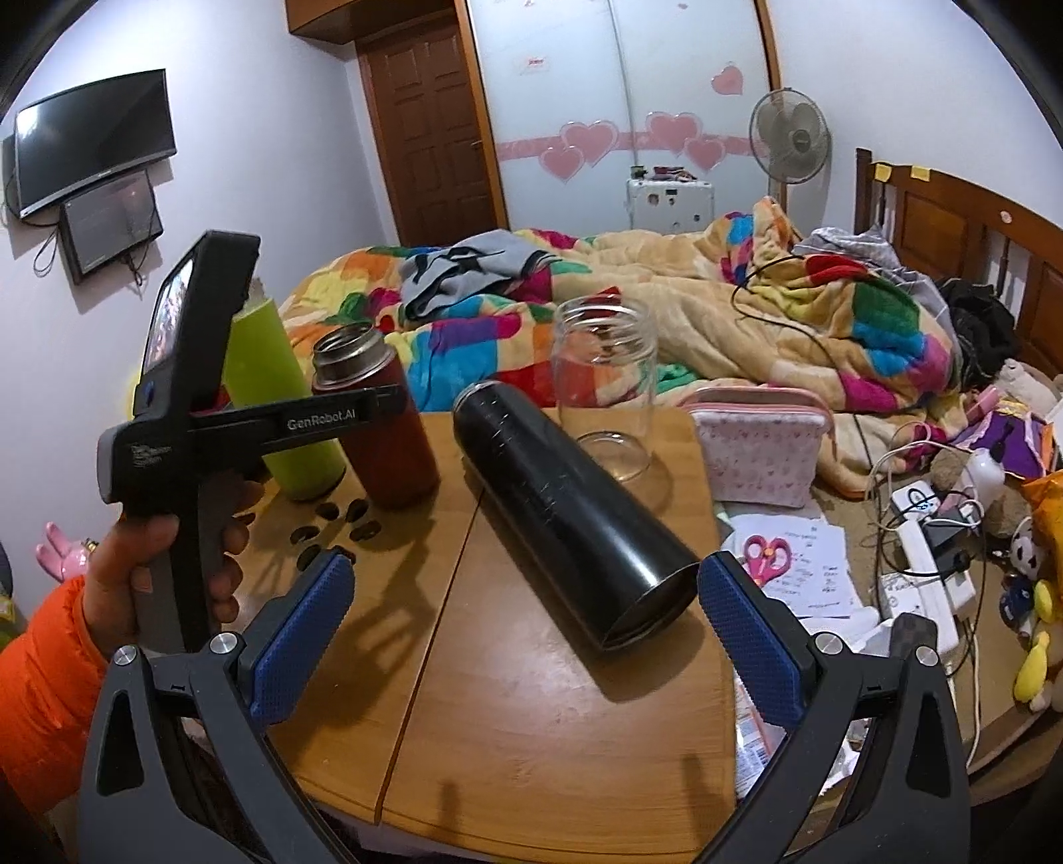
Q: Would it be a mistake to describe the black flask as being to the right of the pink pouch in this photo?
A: yes
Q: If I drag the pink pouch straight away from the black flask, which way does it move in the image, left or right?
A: right
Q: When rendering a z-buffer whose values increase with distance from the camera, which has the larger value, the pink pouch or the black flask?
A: the pink pouch
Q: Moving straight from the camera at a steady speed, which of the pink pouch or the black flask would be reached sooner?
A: the black flask
